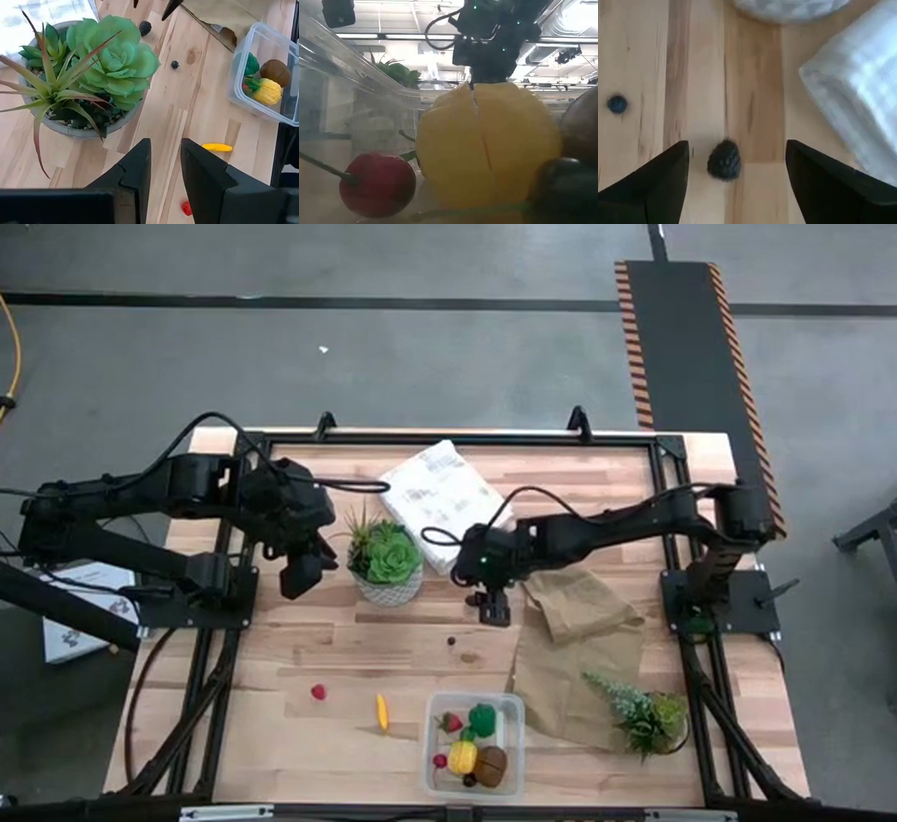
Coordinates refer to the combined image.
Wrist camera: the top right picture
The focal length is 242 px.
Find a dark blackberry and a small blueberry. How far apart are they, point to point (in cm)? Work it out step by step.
Dark blackberry: at (724, 160), depth ≈ 15.4 cm
Small blueberry: at (616, 104), depth ≈ 17.2 cm
Difference in the image plane ≈ 8.5 cm
Depth difference = 17.2 − 15.4 = 1.8 cm
Straight-line distance = √(difference in the image plane² + depth difference²) = √(8.5² + 1.8²) = 8.7 cm
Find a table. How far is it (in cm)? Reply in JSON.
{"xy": [610, 42], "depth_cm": 18.9}
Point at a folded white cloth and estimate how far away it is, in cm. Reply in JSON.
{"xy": [891, 93], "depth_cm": 14.9}
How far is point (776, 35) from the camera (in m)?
0.18
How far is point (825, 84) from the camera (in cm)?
16.2
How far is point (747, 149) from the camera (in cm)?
17.2
